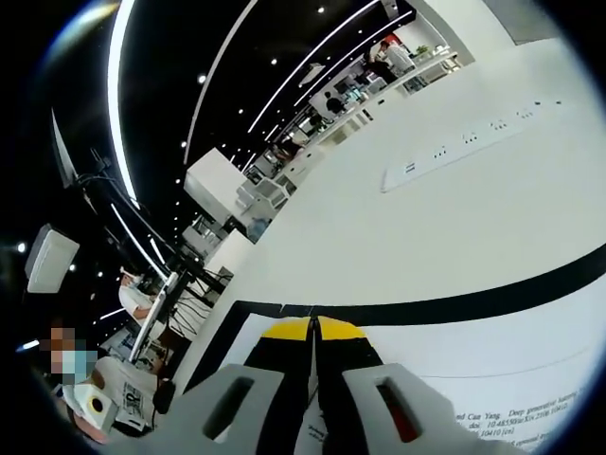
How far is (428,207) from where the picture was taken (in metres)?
0.144

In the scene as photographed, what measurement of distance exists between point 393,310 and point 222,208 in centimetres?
438.4

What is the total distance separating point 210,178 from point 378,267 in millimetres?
4624

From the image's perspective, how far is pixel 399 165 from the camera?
0.237 meters

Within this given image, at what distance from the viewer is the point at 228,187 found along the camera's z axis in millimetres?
4137

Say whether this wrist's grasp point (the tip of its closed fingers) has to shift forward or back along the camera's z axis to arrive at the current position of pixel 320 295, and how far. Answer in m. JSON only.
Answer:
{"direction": "forward", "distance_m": 0.048}

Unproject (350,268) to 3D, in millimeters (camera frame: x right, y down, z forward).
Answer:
(34, 31, 169)

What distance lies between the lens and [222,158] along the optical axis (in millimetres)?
4347

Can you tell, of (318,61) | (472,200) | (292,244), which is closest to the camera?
(472,200)

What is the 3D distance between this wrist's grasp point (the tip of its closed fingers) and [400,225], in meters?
0.104

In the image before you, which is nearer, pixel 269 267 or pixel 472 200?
pixel 472 200

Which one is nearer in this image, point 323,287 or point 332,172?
point 323,287

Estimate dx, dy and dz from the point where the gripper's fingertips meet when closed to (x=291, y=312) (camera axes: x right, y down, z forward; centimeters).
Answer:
(-2.4, 1.7, 6.1)

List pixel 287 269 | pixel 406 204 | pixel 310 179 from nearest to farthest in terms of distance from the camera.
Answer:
pixel 406 204
pixel 287 269
pixel 310 179

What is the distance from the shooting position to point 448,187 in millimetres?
137

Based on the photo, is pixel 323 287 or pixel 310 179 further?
pixel 310 179

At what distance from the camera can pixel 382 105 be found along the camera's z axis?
63.94 inches

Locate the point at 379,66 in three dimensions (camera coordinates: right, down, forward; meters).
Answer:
(1.459, -3.551, 3.001)

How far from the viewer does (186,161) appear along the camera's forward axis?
148.06 inches

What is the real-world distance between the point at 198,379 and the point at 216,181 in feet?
14.738

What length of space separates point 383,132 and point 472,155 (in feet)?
1.116

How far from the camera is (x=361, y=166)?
1.165 ft

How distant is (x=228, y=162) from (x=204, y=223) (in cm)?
162.1

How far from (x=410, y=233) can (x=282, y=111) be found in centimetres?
594.9

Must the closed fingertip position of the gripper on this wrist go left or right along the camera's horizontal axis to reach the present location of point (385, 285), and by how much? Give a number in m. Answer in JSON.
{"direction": "right", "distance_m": 0.046}

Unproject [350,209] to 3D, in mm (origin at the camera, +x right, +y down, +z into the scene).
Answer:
(51, -29, 254)

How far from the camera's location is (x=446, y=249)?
0.342ft
